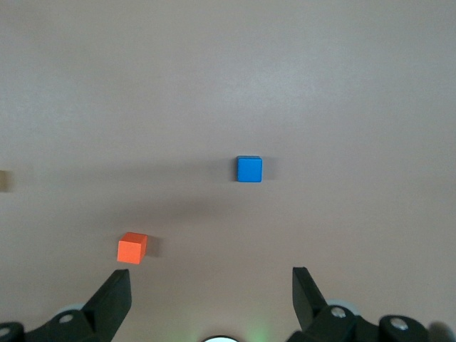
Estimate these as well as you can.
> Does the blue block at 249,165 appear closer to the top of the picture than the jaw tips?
yes
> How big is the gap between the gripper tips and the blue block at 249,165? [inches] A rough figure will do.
about 16 inches
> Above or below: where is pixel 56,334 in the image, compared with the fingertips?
below
